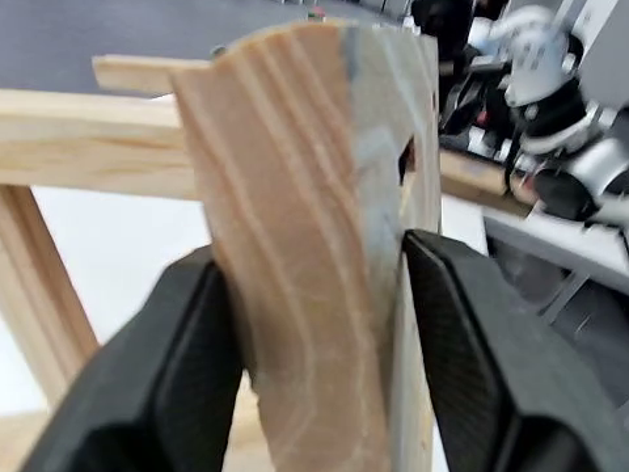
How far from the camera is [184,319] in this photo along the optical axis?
6.3 cm

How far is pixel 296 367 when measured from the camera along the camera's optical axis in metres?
0.080

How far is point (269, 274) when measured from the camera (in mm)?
75

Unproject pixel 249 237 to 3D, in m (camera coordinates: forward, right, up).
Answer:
(0.073, -0.012, 0.000)

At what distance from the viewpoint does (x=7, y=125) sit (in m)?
0.100

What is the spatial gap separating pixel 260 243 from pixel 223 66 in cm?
3.1

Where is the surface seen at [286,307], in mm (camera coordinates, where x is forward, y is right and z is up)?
(76, -5, -14)

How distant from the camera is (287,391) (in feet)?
0.268

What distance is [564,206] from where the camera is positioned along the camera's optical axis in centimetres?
42.4

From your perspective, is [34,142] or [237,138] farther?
[34,142]

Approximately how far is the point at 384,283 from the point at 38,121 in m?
0.095

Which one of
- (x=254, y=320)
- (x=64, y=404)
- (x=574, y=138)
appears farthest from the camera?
(x=574, y=138)

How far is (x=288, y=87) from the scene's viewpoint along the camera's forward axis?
0.066 m

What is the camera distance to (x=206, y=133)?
0.228 feet

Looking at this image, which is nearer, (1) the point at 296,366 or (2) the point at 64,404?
(2) the point at 64,404

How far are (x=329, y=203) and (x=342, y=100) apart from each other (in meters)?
0.018

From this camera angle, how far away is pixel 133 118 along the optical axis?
97mm

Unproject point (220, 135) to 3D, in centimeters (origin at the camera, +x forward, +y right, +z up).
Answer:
(6.9, -1.7, 1.8)

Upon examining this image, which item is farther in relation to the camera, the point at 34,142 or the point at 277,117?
the point at 34,142

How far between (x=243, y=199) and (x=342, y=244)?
2.0cm

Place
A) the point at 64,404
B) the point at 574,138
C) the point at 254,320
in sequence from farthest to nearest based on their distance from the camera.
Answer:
the point at 574,138 → the point at 254,320 → the point at 64,404

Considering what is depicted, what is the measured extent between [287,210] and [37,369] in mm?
143

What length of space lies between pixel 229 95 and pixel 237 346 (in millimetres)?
49
